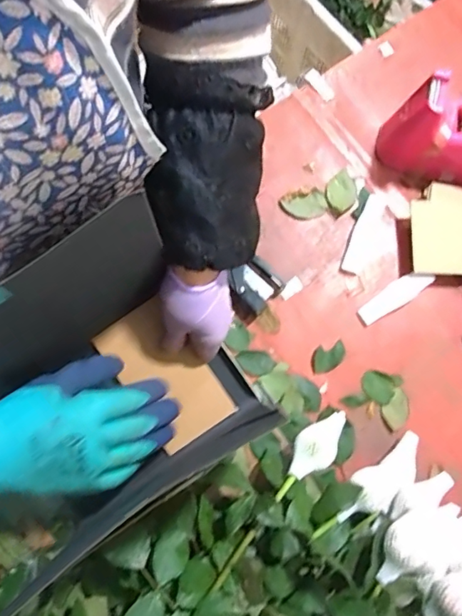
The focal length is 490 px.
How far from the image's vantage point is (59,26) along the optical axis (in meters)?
0.200

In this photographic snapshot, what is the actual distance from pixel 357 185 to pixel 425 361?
0.208 m

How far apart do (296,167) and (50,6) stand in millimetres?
396

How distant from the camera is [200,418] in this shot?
1.572 feet

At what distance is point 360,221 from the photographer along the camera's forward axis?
1.801 ft

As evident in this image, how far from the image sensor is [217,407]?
0.480m

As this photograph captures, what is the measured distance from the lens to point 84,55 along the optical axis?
8.54 inches

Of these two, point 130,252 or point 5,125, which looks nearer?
point 5,125

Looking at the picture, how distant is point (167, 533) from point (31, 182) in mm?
309

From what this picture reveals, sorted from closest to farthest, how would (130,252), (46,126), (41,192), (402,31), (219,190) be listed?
1. (46,126)
2. (41,192)
3. (219,190)
4. (130,252)
5. (402,31)

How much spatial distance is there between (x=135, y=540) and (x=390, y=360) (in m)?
0.308

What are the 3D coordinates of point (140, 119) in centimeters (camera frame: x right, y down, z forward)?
(-5.0, -10.4, 27.2)

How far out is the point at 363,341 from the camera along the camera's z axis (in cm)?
52.9

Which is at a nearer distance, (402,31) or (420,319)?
(420,319)

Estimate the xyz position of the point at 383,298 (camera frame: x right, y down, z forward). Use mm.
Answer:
(166, -10, 537)

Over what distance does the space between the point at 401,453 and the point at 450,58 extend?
456mm

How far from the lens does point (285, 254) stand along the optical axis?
21.23 inches

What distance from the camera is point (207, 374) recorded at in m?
0.484

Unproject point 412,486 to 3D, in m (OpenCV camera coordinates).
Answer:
(0.170, 0.167, 0.461)

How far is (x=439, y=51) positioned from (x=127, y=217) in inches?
16.65

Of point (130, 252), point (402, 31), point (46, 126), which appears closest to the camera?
point (46, 126)

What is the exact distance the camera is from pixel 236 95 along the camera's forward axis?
34.7 cm

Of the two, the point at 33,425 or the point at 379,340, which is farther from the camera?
the point at 379,340
